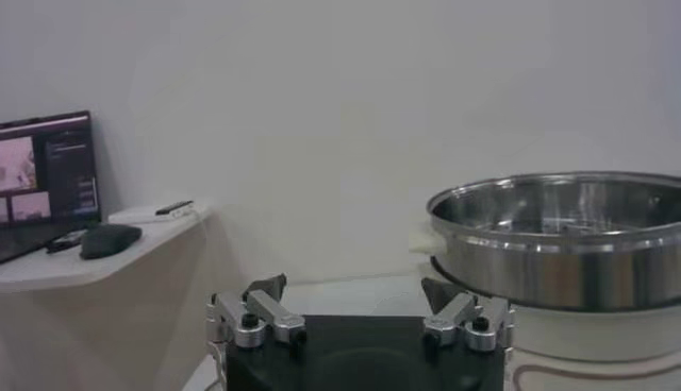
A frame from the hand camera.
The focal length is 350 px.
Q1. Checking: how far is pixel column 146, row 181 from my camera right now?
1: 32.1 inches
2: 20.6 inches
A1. 1: 32.1 inches

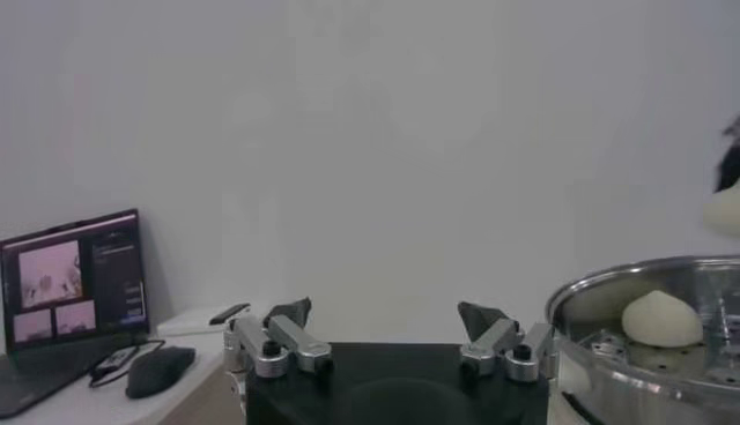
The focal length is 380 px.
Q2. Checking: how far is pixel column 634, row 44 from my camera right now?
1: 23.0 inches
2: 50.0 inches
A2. 1: 23.0 inches

